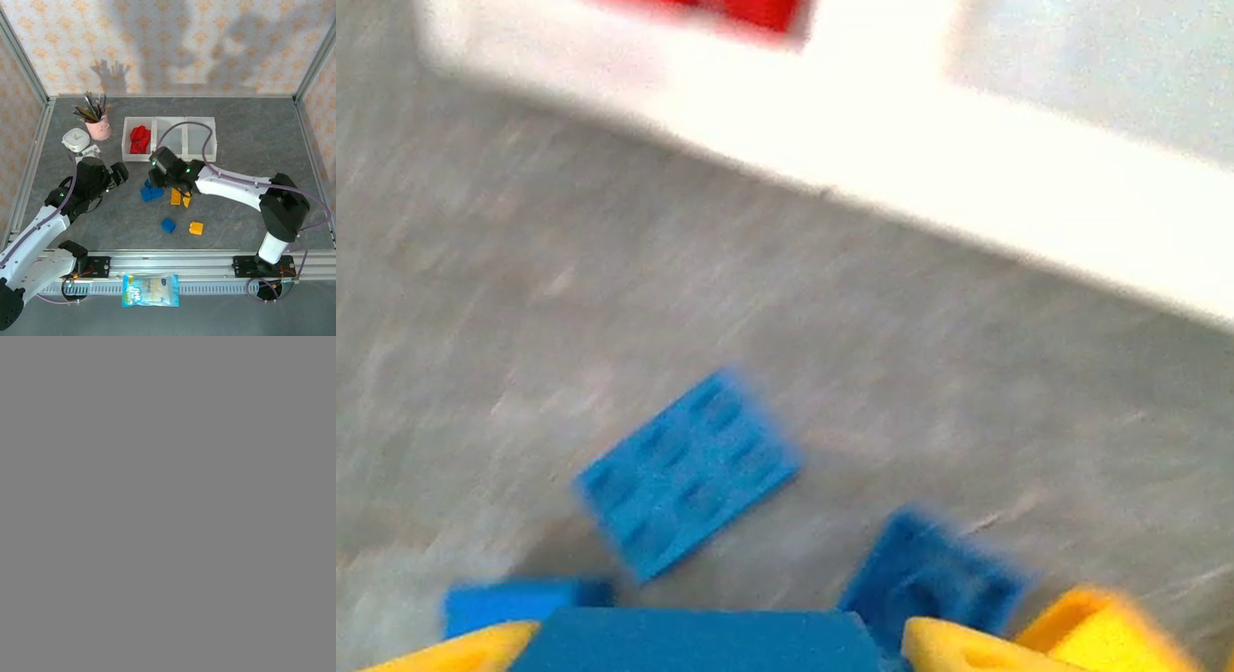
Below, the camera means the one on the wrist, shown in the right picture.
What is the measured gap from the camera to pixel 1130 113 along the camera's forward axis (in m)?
0.215

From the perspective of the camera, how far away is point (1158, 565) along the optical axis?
18.8cm

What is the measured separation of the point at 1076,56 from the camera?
220 mm

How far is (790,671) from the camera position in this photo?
2.99 inches

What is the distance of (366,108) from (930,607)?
22.9 centimetres

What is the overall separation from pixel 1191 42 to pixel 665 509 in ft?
0.611

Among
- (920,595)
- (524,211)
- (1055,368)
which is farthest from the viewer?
(524,211)

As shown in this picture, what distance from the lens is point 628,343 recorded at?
215mm

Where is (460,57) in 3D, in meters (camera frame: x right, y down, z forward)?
(-0.089, -0.076, 0.206)

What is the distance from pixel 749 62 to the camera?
7.17 inches

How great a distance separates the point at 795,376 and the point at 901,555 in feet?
0.186

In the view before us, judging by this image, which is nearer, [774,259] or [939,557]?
[939,557]

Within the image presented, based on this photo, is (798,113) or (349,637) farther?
(349,637)

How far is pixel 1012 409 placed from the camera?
0.201 m

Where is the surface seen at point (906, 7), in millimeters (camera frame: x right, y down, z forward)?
(24, -66, 160)

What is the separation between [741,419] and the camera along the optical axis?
0.187 metres

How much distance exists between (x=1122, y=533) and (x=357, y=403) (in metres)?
0.214

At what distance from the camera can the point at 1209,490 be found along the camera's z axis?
19.2cm

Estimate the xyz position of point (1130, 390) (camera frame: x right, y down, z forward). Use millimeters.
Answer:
(86, 14, 199)

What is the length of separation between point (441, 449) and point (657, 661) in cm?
16.2

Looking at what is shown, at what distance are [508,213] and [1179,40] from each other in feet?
0.638

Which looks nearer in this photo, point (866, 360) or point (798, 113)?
point (798, 113)

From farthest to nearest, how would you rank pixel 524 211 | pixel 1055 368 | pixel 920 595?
pixel 524 211 → pixel 1055 368 → pixel 920 595
